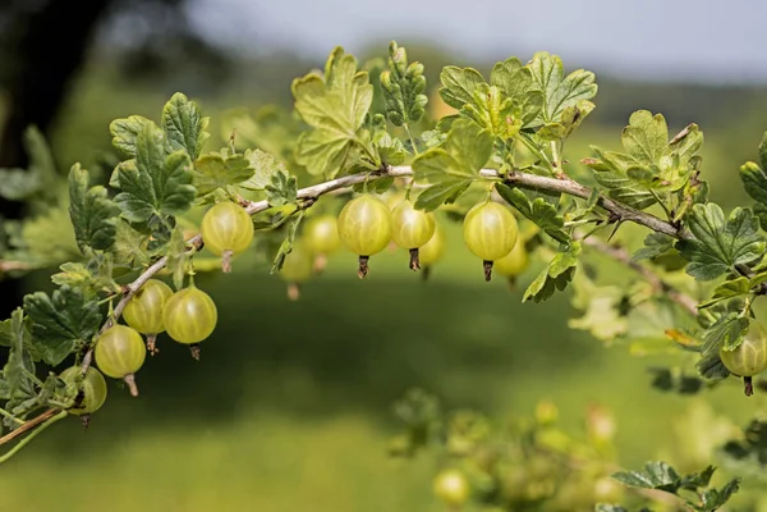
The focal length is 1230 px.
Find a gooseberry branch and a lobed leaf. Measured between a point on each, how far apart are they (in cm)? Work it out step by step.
Gooseberry branch: at (404, 170), depth ≈ 37.7 cm
Lobed leaf: at (155, 179), depth ≈ 36.1 cm
Offset across the image ≈ 7.4 cm
Depth offset = 37.7 − 36.1 = 1.6 cm
Straight-line distance = √(offset across the image² + depth offset²) = √(7.4² + 1.6²) = 7.6 cm
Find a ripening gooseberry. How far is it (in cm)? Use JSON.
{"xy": [364, 228], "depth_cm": 39.0}
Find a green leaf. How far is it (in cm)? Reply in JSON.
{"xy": [331, 114], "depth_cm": 35.8}
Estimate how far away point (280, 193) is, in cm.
37.9
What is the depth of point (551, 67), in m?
0.397
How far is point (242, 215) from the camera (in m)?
0.375
